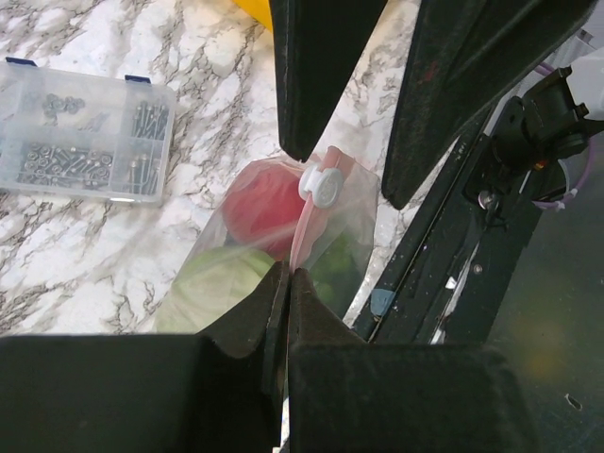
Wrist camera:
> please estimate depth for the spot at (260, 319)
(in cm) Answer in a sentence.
From the lens, the spot at (260, 319) is about 9.0 cm away.
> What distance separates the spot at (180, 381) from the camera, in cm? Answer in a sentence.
Seen from the camera, the spot at (180, 381) lies at a depth of 3.2 cm.
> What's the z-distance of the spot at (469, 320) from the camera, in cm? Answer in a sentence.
The z-distance from the camera to the spot at (469, 320) is 45.4 cm.
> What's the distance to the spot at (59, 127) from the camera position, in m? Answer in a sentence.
From where the picture was taken, the spot at (59, 127) is about 0.413 m away.
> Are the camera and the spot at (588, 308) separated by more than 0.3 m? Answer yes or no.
Yes.
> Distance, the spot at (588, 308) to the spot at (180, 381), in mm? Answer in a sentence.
The distance of the spot at (588, 308) from the spot at (180, 381) is about 612 mm.
